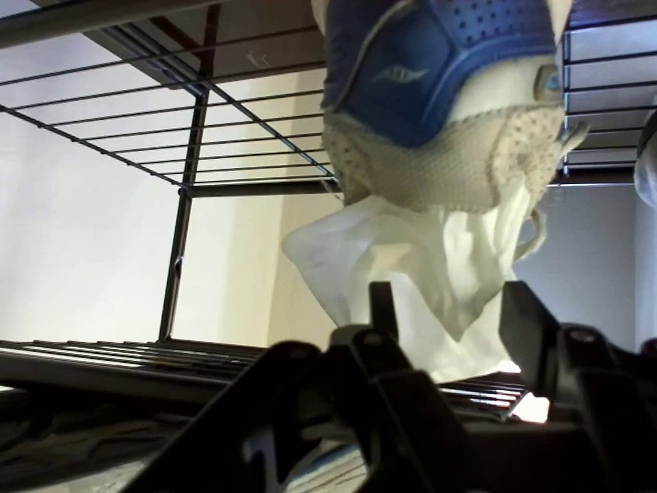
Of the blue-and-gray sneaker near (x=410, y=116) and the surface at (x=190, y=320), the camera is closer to the blue-and-gray sneaker near (x=410, y=116).
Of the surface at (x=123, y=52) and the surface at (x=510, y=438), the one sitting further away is the surface at (x=123, y=52).
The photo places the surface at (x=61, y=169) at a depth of 83 centimeters.
